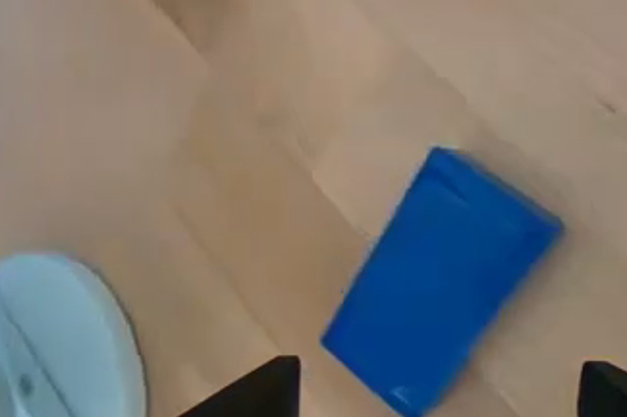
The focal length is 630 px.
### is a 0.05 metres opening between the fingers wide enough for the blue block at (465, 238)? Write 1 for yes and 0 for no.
1

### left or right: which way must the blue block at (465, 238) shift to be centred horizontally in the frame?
left

